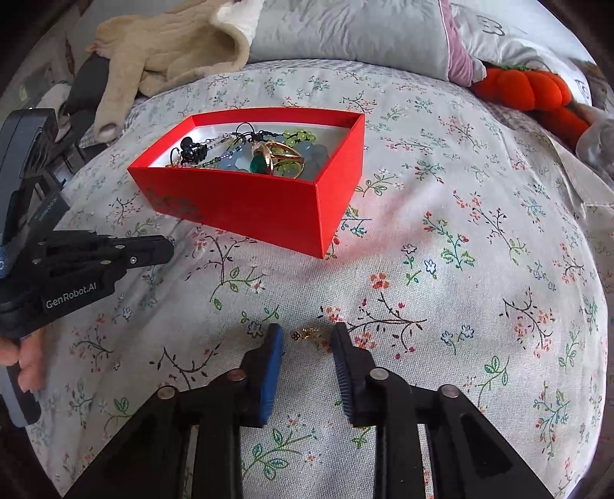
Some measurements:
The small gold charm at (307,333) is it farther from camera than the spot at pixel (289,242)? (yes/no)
no
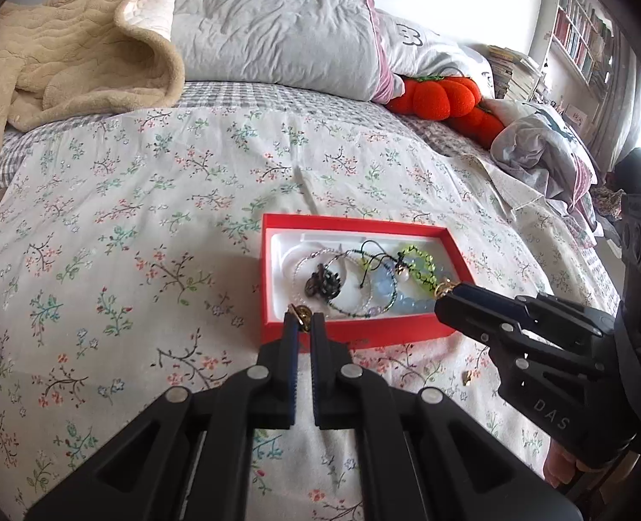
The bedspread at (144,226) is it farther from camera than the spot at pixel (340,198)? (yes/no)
no
